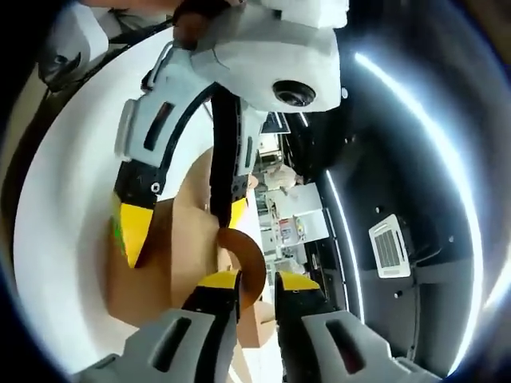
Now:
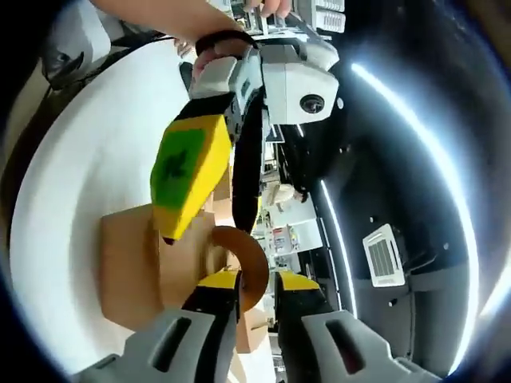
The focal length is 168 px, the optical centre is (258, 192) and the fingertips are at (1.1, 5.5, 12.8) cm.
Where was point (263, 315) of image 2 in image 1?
[272, 308]
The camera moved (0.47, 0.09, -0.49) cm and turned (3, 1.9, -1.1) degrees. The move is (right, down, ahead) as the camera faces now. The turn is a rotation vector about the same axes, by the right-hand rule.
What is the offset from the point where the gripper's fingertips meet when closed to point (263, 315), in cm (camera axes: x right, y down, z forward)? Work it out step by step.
In image 1: (272, 308)
Lens distortion: too large to triangulate
Depth ~ 26.3 cm
Right of the camera ~ 0.8 cm
Down from the camera ~ 24.3 cm
Offset = (right, down, depth) - fingertips = (0.8, 24.3, 26.3) - (1.1, 5.5, 12.8) = (-0.3, 18.8, 13.5) cm
Between the fingers? no
